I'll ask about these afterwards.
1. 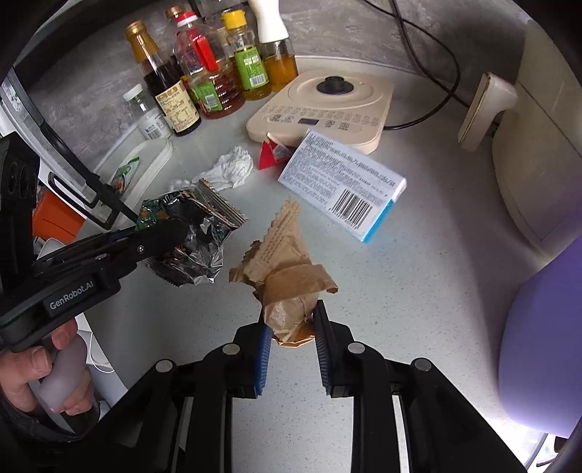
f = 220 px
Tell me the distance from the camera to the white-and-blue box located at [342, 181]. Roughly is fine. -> 18 centimetres
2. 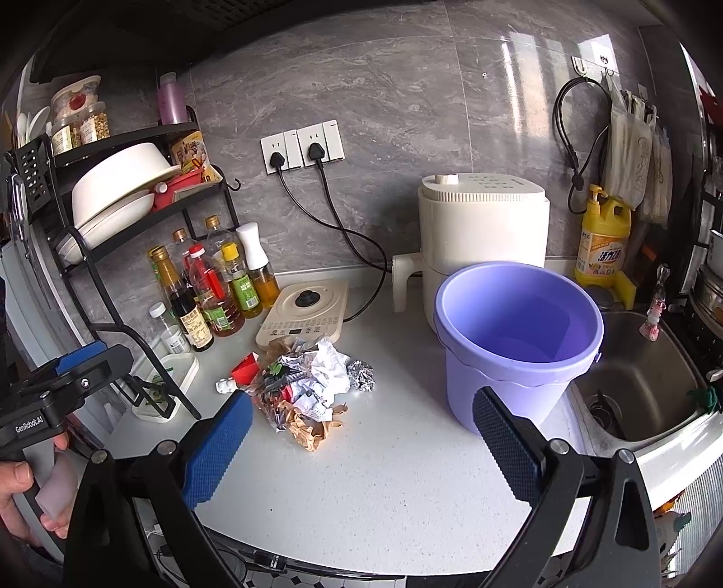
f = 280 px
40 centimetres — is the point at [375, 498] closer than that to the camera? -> Yes
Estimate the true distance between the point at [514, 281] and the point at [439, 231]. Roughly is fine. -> 12 centimetres
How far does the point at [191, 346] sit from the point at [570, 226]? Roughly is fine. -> 94 centimetres
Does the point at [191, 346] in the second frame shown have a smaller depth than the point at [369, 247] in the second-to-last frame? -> No
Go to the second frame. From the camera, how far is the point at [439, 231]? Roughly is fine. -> 35 centimetres
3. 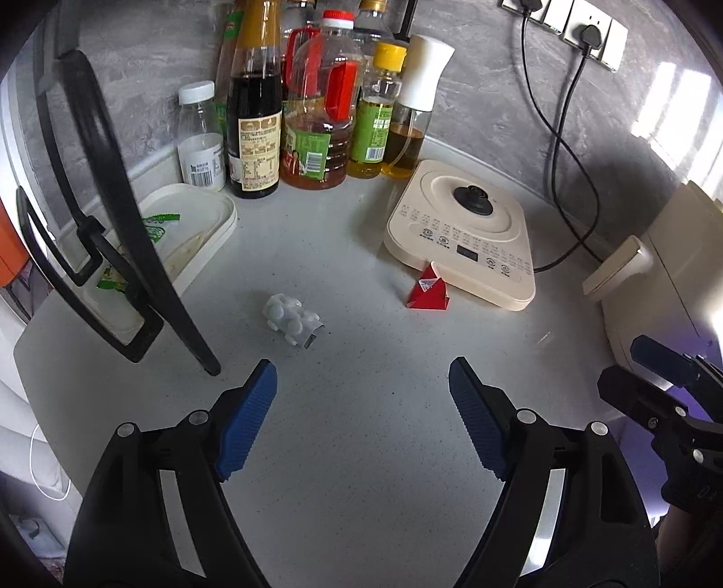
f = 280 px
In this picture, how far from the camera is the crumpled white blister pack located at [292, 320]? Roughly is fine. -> 19 centimetres
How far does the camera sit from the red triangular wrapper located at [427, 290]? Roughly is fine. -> 22 centimetres
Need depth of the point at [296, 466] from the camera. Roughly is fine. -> 15 centimetres
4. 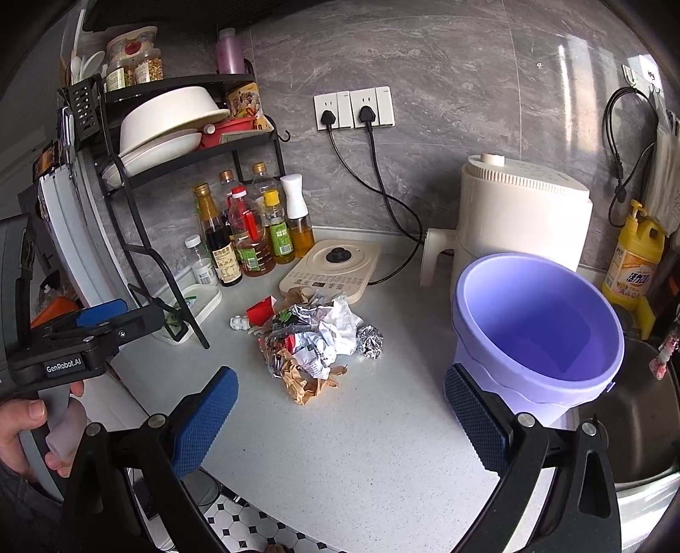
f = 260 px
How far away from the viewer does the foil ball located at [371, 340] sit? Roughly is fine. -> 36 centimetres
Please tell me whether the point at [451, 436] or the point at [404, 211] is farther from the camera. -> The point at [404, 211]
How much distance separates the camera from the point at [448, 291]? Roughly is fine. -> 47 centimetres
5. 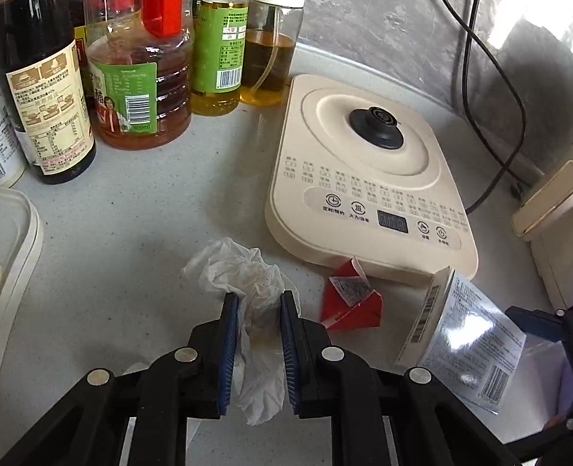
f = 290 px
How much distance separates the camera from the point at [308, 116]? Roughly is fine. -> 23 centimetres
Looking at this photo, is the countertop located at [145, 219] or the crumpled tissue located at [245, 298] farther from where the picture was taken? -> The countertop
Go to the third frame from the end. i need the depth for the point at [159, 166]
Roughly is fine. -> 23 centimetres
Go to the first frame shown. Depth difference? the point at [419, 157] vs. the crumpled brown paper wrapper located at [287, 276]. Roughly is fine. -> 10 centimetres
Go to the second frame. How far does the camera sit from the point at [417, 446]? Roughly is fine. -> 32 centimetres
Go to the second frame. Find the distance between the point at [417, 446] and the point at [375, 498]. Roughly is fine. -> 9 centimetres
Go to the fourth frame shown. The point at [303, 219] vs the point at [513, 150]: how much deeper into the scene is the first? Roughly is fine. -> 24 centimetres
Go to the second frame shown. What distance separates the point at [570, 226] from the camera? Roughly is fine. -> 49 centimetres
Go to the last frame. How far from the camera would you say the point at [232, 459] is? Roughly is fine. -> 11 centimetres
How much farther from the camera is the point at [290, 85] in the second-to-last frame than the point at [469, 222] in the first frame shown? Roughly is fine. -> 28 centimetres
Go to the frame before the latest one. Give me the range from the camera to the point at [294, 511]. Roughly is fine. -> 21 centimetres
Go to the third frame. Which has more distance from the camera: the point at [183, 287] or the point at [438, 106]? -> The point at [438, 106]
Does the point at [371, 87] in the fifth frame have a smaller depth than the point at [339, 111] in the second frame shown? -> Yes
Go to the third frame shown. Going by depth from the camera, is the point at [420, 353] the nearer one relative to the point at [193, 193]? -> Yes
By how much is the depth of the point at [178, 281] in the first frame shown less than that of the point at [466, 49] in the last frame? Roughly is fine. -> 9 centimetres
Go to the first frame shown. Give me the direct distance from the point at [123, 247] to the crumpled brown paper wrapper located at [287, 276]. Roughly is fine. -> 9 centimetres
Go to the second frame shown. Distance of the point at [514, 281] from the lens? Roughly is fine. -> 33 centimetres
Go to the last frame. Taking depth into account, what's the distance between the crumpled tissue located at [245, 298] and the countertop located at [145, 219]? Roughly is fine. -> 9 centimetres
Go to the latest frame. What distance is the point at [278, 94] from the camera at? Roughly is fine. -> 27 centimetres
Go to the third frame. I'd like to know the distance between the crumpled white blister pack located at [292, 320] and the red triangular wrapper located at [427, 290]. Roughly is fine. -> 11 centimetres
